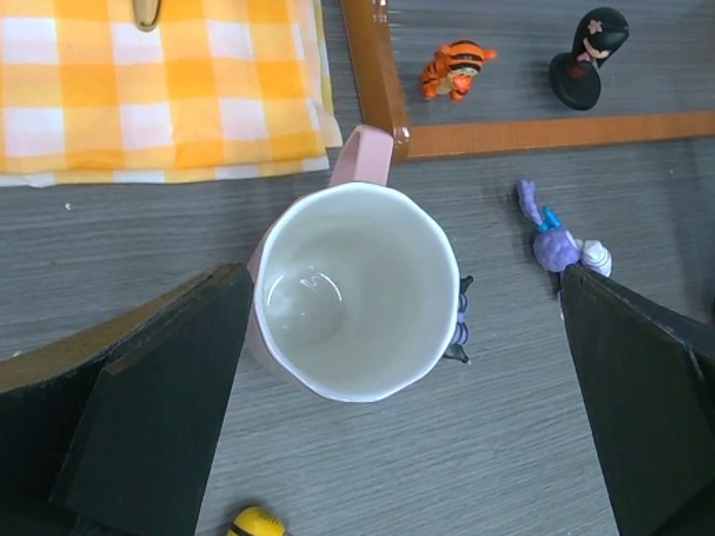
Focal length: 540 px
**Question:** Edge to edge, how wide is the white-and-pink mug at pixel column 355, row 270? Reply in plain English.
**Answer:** Maybe 8.0 centimetres.

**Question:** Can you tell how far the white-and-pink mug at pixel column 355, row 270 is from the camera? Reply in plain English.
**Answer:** It's 28.7 centimetres away.

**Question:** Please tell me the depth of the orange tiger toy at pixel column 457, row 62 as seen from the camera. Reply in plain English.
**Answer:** About 30.9 centimetres from the camera.

